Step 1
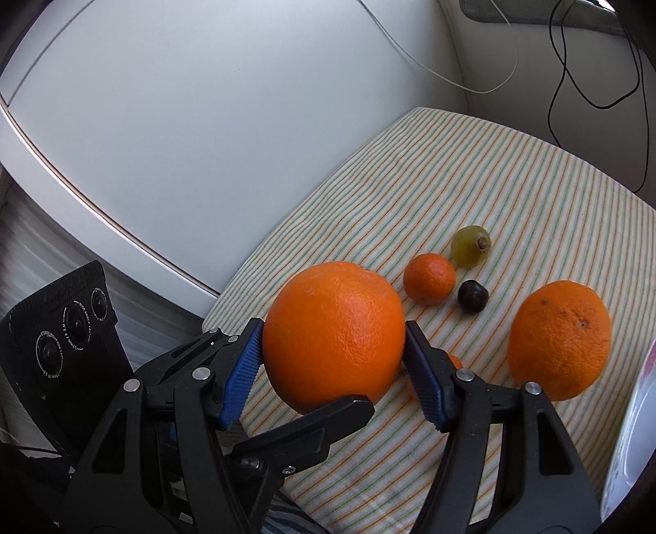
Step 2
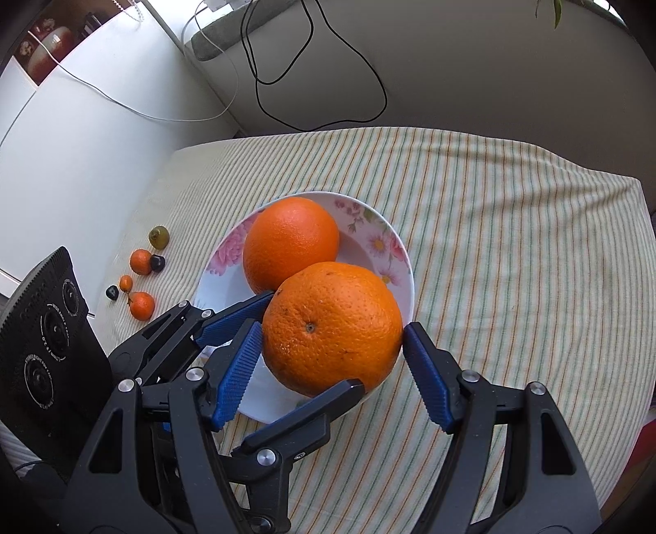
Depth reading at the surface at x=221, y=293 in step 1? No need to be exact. 30 centimetres.
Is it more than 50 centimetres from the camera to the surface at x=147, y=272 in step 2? No.
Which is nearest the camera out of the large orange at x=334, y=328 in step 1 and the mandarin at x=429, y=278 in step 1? The large orange.
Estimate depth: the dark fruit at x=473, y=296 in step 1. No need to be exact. 15 centimetres.
